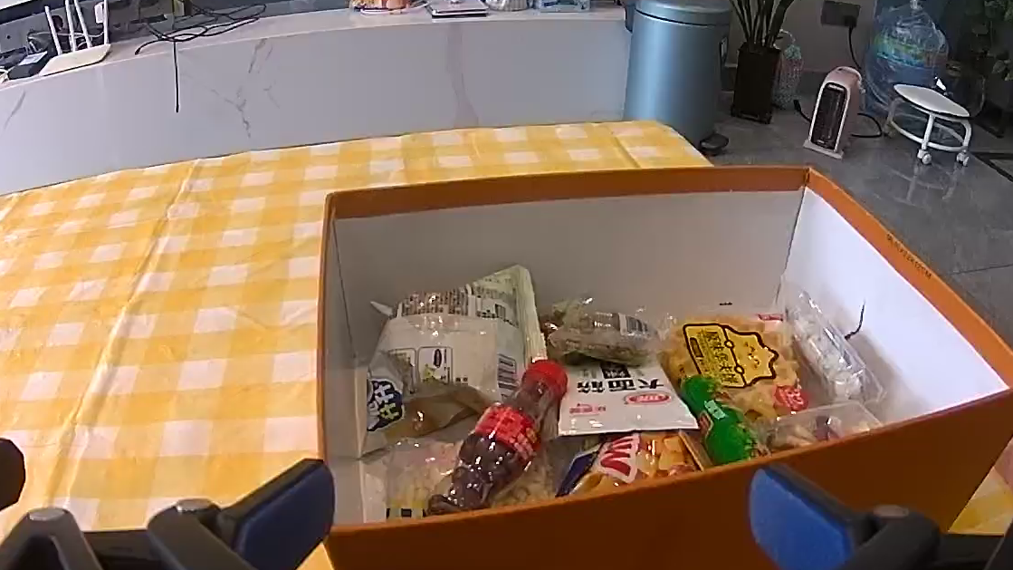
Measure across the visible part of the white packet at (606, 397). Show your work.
True size ≈ 5.6 cm
Endpoints: (562, 399), (677, 394)
Size in the image = √((677 - 562)² + (399 - 394)²) = 115 px
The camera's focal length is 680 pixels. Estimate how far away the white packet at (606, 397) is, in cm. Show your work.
Depth = focal length × true size / size in the image = 680 × 5.6 / 115 = 33.1 cm
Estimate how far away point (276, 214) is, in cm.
53.6
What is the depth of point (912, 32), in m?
1.867
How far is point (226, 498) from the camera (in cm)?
30.6
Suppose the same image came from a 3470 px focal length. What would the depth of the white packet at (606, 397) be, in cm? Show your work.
Depth = focal length × true size / size in the image = 3470 × 5.6 / 115 = 169.0 cm
